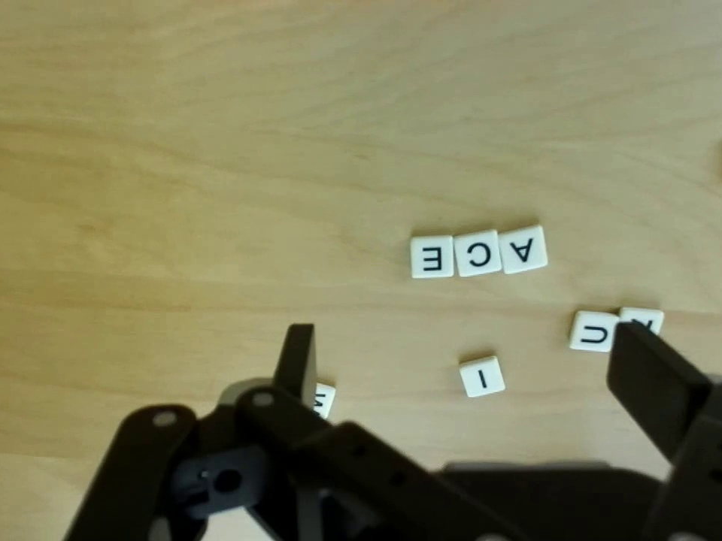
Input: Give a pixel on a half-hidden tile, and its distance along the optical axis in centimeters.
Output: column 327, row 397, 28 cm
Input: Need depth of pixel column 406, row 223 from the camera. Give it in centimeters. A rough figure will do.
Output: 24 cm.
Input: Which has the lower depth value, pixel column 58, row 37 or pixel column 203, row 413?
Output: Pixel column 58, row 37.
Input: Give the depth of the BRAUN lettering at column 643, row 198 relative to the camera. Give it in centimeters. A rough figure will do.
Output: Not in the image.
